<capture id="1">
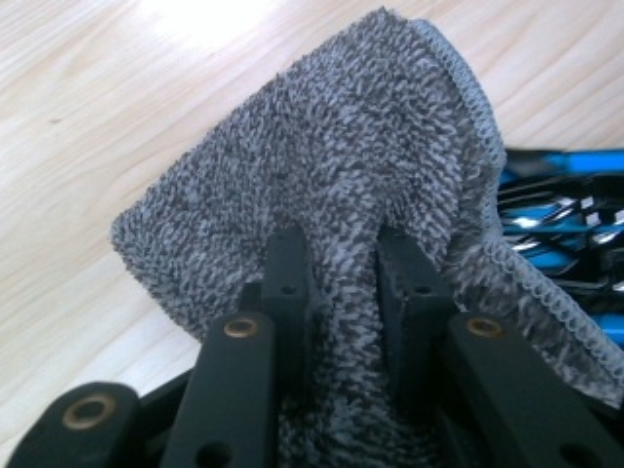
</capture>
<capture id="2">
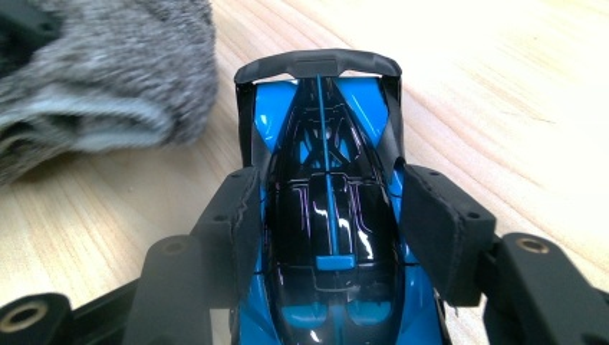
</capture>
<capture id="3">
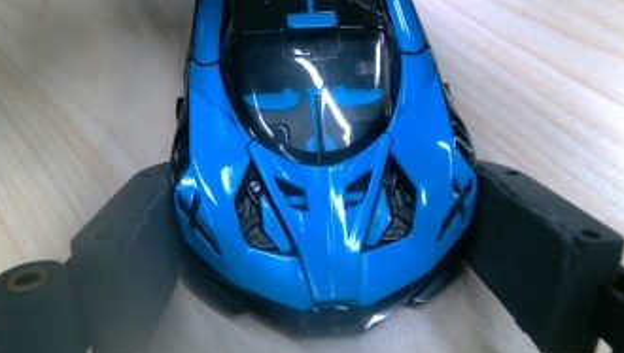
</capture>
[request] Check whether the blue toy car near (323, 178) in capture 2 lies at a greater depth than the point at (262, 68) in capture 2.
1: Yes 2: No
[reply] 2: No
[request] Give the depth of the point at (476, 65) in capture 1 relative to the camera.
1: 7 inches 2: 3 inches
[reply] 1: 7 inches
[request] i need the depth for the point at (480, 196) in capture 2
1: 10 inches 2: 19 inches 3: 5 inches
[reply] 3: 5 inches
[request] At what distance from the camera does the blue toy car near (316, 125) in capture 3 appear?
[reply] 4 inches
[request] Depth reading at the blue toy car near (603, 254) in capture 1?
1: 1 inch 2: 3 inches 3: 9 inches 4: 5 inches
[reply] 4: 5 inches
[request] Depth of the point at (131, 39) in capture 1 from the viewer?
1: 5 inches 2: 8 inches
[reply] 2: 8 inches
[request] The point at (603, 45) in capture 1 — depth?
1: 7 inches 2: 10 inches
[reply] 1: 7 inches
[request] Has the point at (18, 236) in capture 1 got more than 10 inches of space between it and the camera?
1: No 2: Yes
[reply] 1: No
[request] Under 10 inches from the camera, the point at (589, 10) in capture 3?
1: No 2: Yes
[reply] 2: Yes
